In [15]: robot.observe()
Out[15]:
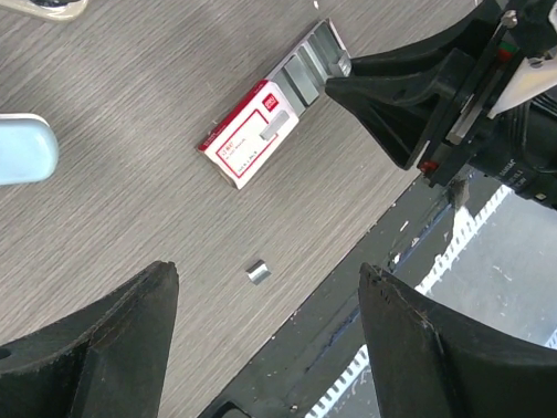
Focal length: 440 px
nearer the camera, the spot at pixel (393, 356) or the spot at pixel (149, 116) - the spot at pixel (393, 356)
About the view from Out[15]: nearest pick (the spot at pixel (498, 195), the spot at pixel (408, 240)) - the spot at pixel (408, 240)
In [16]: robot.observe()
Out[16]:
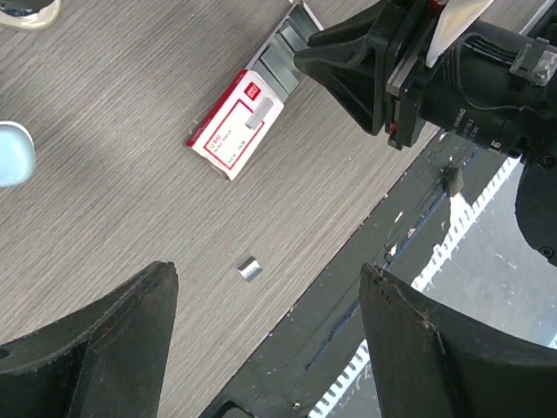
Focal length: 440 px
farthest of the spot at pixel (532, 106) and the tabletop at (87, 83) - the tabletop at (87, 83)
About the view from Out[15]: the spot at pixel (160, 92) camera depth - 270 millimetres
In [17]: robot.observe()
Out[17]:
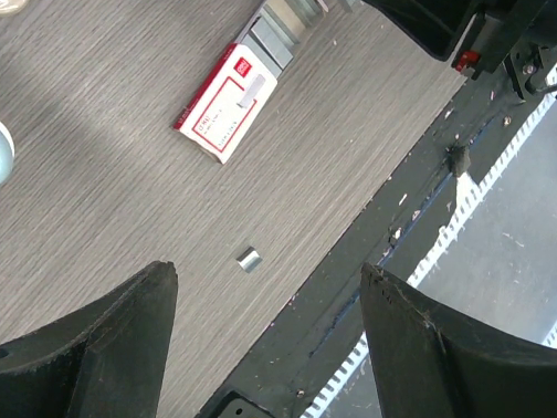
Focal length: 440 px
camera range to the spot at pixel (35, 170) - 242 millimetres
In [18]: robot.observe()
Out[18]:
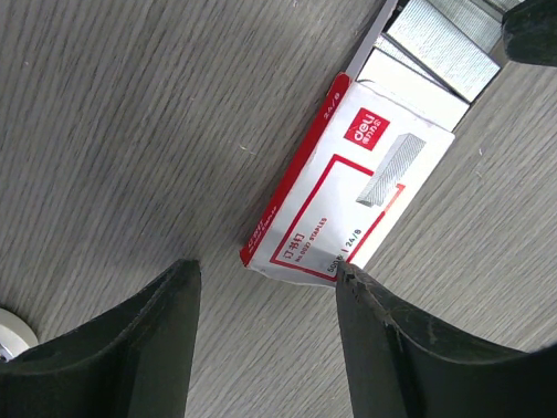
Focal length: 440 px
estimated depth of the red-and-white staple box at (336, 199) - 134 millimetres
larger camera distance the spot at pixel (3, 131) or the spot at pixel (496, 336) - the spot at pixel (496, 336)
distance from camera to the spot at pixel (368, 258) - 149 millimetres
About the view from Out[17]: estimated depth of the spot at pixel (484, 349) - 73 millimetres
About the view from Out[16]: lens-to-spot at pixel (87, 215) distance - 272 millimetres
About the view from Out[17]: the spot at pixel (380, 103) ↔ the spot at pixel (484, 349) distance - 320 millimetres
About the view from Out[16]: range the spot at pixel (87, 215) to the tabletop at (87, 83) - 80 millimetres
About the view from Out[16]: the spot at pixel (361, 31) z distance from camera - 260 millimetres
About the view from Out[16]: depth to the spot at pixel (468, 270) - 512 millimetres
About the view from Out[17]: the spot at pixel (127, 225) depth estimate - 278 millimetres
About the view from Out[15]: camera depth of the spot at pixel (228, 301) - 337 millimetres
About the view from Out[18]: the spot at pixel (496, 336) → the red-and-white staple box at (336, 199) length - 122 millimetres
